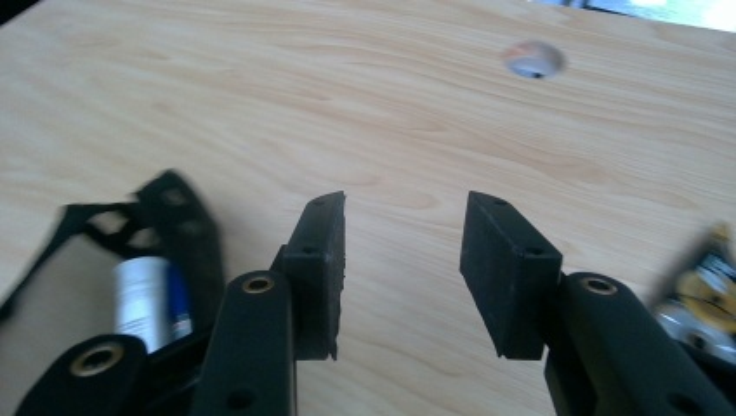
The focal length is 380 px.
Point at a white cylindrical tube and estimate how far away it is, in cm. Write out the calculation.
Position in the image: (141, 316)
Opposite edges: (118, 305), (166, 303)
Size in the image = sqrt((166 - 118)**2 + (305 - 303)**2) = 48 px
Actual size ~ 2.5 cm
Depth = focal length * actual size / size in the image = 380 * 2.5 / 48 = 19.8 cm
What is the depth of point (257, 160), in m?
0.280
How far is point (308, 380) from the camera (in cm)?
19.5
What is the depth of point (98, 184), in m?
0.282
